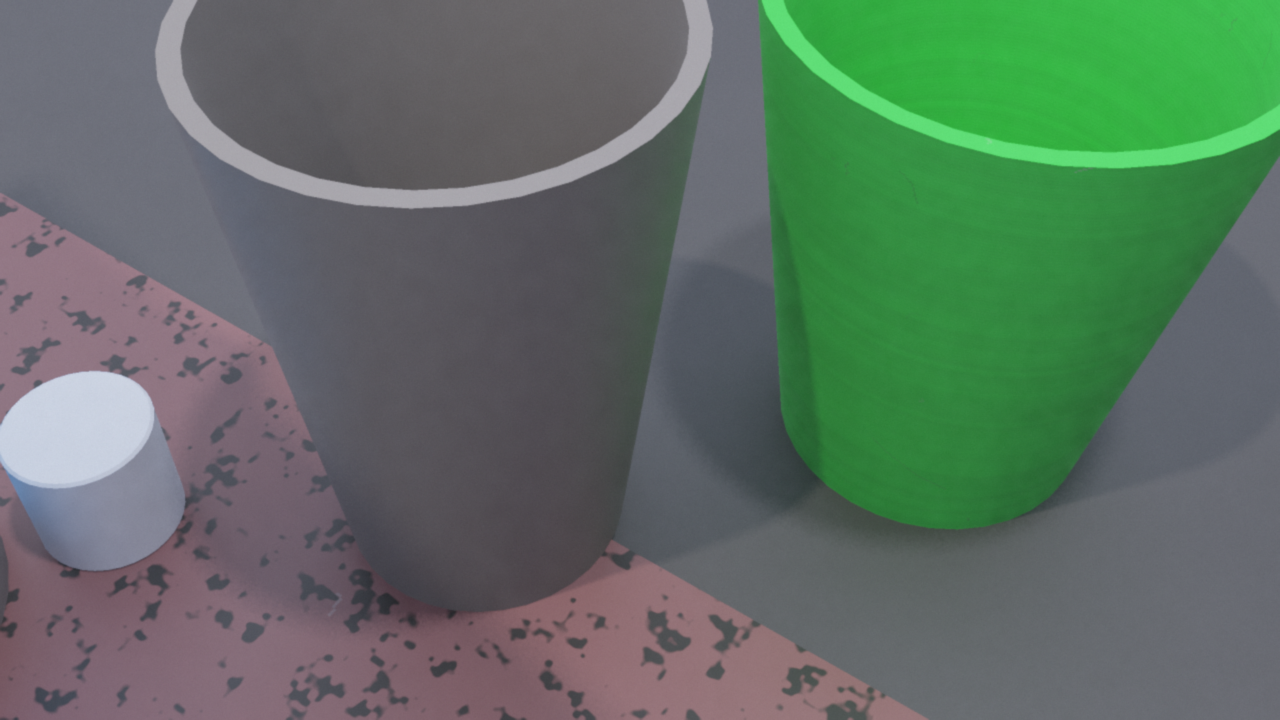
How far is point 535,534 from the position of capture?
0.217 m

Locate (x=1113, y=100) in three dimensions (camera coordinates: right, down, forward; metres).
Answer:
(0.081, -0.045, 0.240)

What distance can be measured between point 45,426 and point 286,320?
0.071 meters

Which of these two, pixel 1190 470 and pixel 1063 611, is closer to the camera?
pixel 1063 611

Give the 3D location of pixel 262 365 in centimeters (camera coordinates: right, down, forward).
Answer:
(-7.3, 0.1, 27.0)

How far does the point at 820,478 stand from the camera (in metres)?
0.256

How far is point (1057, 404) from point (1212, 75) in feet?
0.190

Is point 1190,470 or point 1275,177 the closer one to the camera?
point 1190,470

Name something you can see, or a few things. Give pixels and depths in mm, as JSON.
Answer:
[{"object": "cylinder", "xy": [93, 470], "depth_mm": 222}]

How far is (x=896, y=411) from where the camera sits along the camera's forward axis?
0.735ft

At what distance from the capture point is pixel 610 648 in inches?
9.04

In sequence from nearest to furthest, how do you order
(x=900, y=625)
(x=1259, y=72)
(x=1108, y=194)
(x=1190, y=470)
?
(x=1108, y=194), (x=1259, y=72), (x=900, y=625), (x=1190, y=470)

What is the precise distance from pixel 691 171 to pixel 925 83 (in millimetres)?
75

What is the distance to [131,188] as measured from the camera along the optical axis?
0.307 metres

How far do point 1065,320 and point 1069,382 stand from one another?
1.8 centimetres

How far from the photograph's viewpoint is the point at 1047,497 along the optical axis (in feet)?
0.832

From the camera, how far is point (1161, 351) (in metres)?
0.279

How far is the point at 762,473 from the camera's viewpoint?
0.257m
